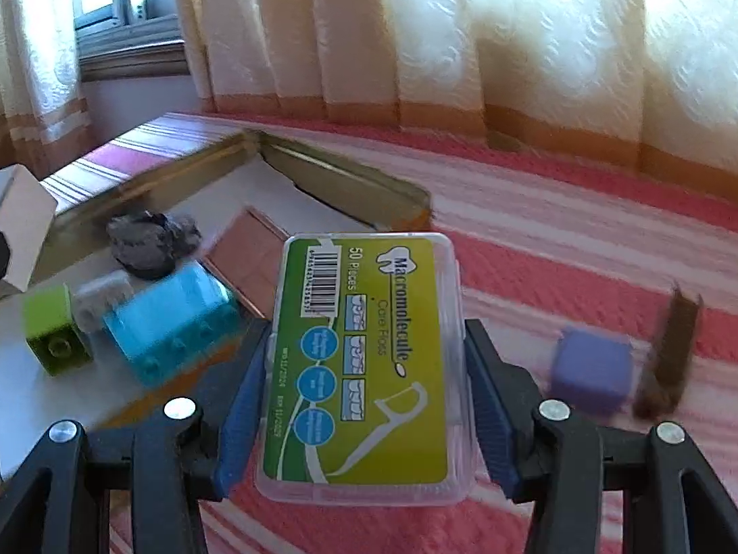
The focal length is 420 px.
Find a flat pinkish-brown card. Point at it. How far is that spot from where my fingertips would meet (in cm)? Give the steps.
Where the fingertips would meet: at (367, 335), depth ≈ 12.9 cm
Flat pinkish-brown card: at (248, 260), depth ≈ 20.6 cm
Forward = object depth − fingertip depth = 20.6 − 12.9 = 7.7 cm
Right of the fingertips ≈ -6.0 cm
Down from the fingertips ≈ -1.7 cm
Straight-line distance = √(forward² + right² + down²) = √(7.7² + (-6.0)² + (-1.7)²) = 9.9 cm
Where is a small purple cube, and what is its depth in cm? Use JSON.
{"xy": [593, 368], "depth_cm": 16.4}
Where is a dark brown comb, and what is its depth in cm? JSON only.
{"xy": [670, 351], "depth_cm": 16.8}
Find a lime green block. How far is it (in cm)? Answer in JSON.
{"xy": [55, 331], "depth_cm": 17.1}
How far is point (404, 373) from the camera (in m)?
0.10
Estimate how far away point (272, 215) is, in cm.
31.0
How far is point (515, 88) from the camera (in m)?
0.39
